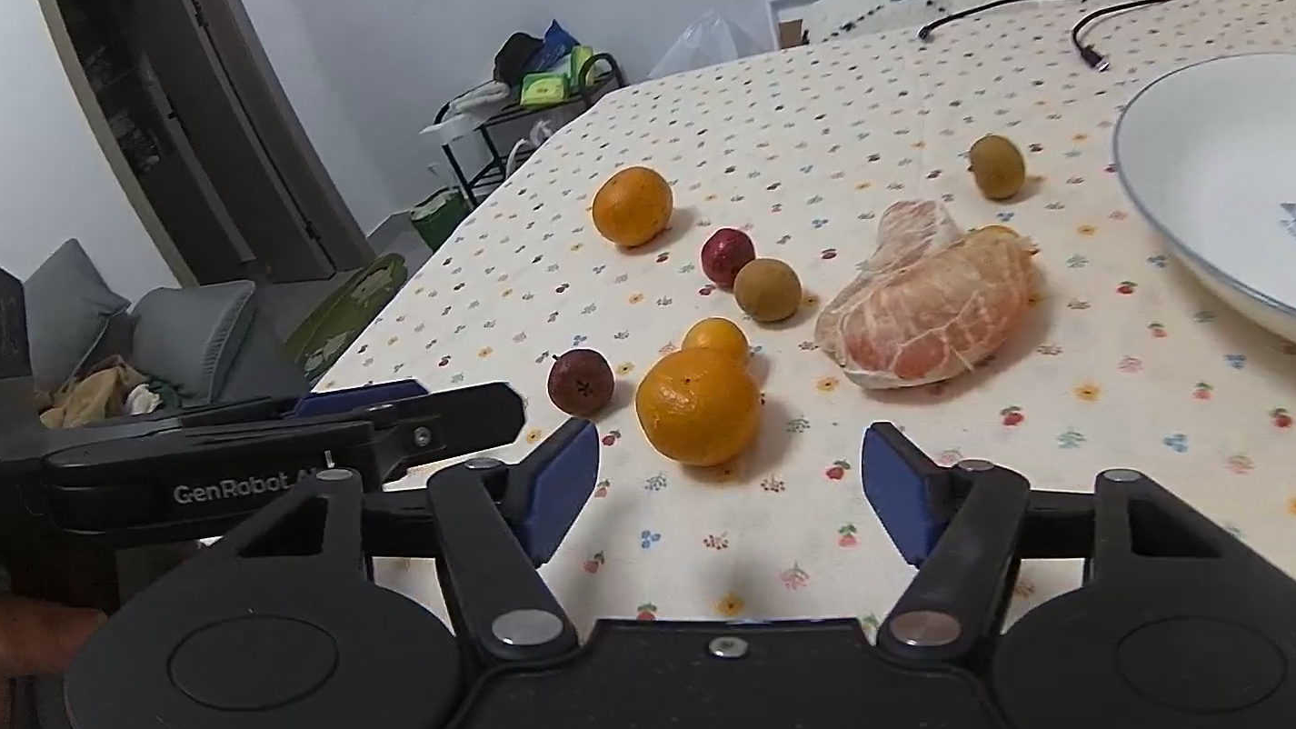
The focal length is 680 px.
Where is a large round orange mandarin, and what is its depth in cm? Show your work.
Location: (696, 402)
Edges: (635, 406), (760, 406)
Span in the image = 760 − 635 = 125 px
True span ≈ 4.0 cm
Depth = focal length × true span / span in the image = 680 × 4.0 / 125 = 21.8 cm
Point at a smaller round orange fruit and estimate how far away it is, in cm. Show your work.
Location: (711, 332)
Edges: (690, 329), (749, 345)
Span in the image = √((749 − 690)² + (345 − 329)²) = 61 px
True span ≈ 2.2 cm
Depth = focal length × true span / span in the image = 680 × 2.2 / 61 = 24.5 cm
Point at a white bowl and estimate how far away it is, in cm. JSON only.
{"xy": [1287, 176], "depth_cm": 21.9}
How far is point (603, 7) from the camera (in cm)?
187.6
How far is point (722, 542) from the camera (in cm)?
19.1
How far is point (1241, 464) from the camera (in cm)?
14.5
